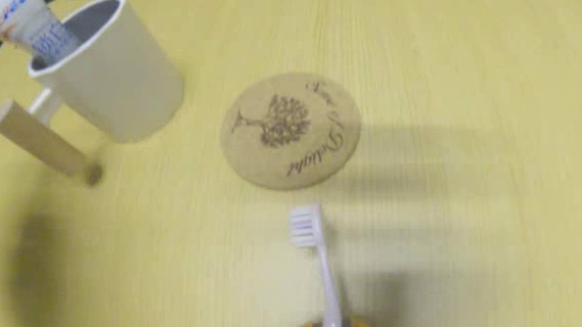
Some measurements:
Question: Grasp planning: width of the coaster near 289,133? Reply in plain English.
Answer: In reality, the coaster near 289,133 is 0.090 m wide.

Question: What's the as-the-crow-flies distance from the coaster near 289,133 to the white toothbrush near 308,217? Reply in plain English.
Answer: The direct distance between the coaster near 289,133 and the white toothbrush near 308,217 works out to 0.073 m.

